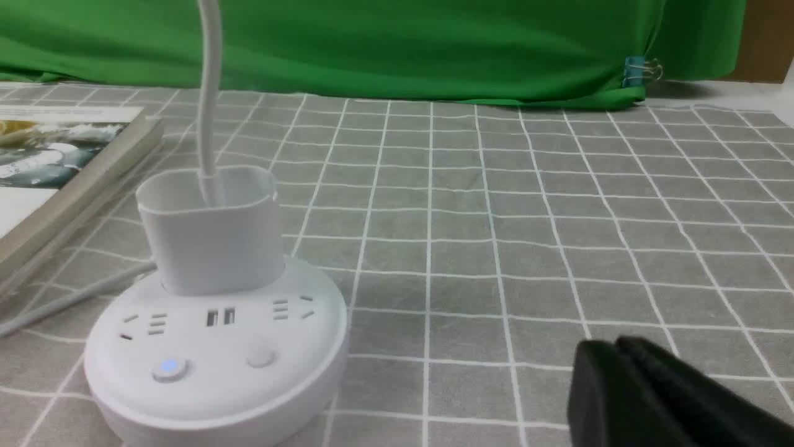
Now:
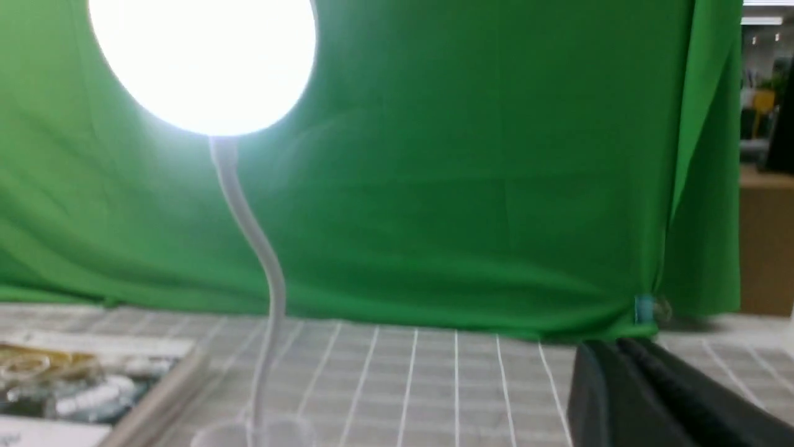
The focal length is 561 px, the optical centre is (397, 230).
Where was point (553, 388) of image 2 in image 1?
[531, 151]
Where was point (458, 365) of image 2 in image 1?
[433, 133]
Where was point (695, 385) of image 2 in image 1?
on the gripper
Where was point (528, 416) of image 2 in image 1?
[504, 175]
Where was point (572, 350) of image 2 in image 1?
[554, 118]
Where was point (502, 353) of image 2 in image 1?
[480, 120]
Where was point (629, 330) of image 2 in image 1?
[616, 95]
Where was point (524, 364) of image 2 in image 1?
[502, 130]
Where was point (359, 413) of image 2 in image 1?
[328, 179]
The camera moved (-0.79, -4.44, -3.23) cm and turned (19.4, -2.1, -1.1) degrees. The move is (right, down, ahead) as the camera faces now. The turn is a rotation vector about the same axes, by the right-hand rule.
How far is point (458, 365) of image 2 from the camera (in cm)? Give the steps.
In image 1: (433, 133)
Lens distortion: small
Corrected for the turn = (433, 133) rotated by (-19.4, 2.1, 1.1) degrees = (454, 326)
Shift in y = 326 - 365 = -39 px
Pixels from centre = 326 - 230 = 96 px
Depth = (focal length · move down - pixels from centre · move ahead) / shift = (561 · (-4.44) - 96 · (-3.23)) / (-39) = (-2490.84 - (-310.08)) / (-39) = -2180.76 / (-39) = 55.9 cm
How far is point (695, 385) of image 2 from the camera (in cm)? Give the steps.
In image 1: it moves with the camera, so can't triangulate
Estimated depth ≈ 9.8 cm
